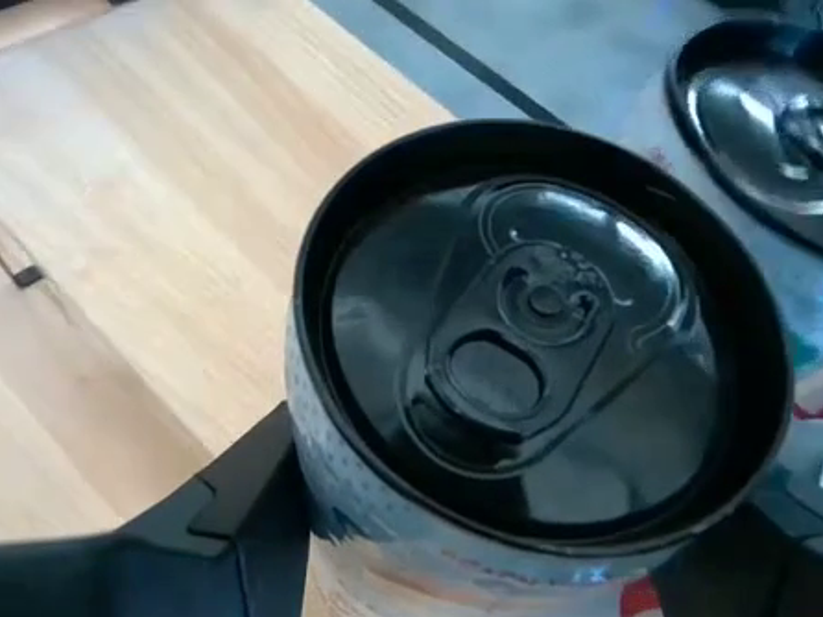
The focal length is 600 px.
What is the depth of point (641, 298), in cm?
7.9
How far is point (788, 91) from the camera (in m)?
0.17
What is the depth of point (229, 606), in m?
0.06
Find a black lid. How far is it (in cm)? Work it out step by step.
Location: (526, 338)
Opposite edges: (456, 124), (623, 530)
Apparent size = √((623 − 456)² + (530 − 124)²) = 439 px
Physical size ≈ 5.7 cm
Depth = focal length × physical size / apparent size = 600 × 5.7 / 439 = 7.8 cm
